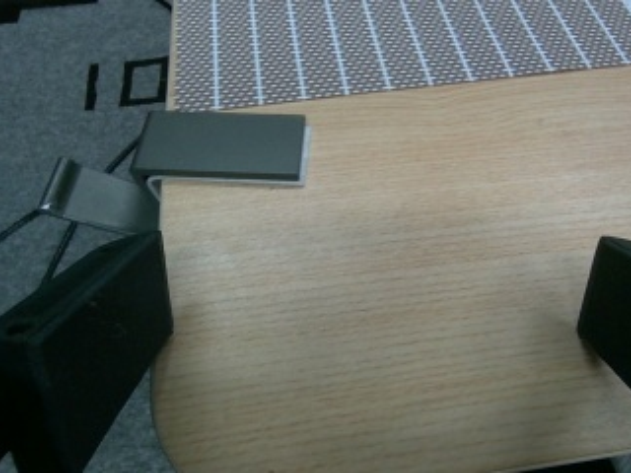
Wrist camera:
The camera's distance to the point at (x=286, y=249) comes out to 10.6 cm.
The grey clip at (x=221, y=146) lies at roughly 11.7 cm from the camera.
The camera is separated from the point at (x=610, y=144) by 11.6 cm.
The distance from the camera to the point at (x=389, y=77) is 13.0 cm.
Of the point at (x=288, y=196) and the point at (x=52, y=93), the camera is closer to the point at (x=288, y=196).
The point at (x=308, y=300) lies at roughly 10.0 cm from the camera.
